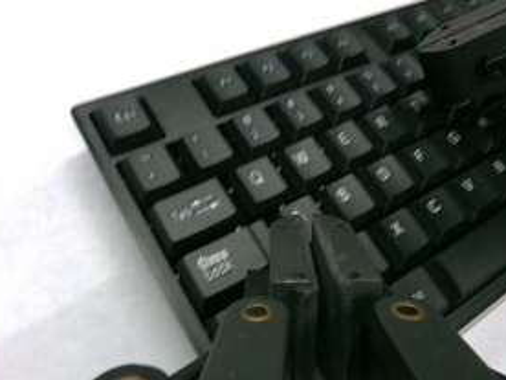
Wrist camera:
A pointer held at the space bar at pixel x=464, y=267 should indicate the key at pixel x=193, y=215. Which way in the image does it aim horizontally, left or right?
[A] left [B] right
[A]
Suppose the space bar at pixel x=464, y=267 and the key at pixel x=193, y=215 swapped spots. In the image, which side of the key at pixel x=193, y=215 would the space bar at pixel x=464, y=267 then be on: left or right?
[A] right [B] left
[B]
